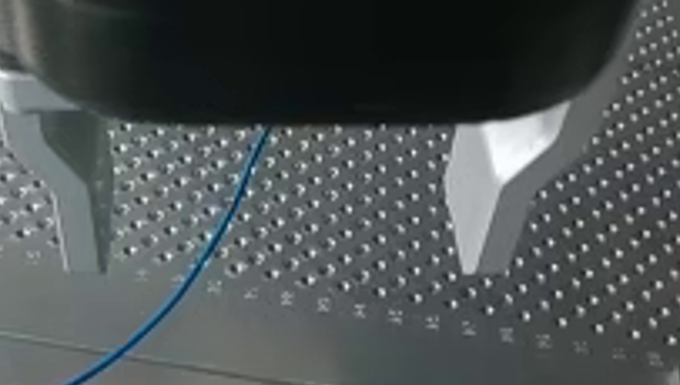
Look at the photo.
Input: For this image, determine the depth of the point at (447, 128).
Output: Approximately 67.8cm
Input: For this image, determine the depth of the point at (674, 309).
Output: Approximately 60.4cm
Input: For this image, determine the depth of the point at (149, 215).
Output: Approximately 57.3cm
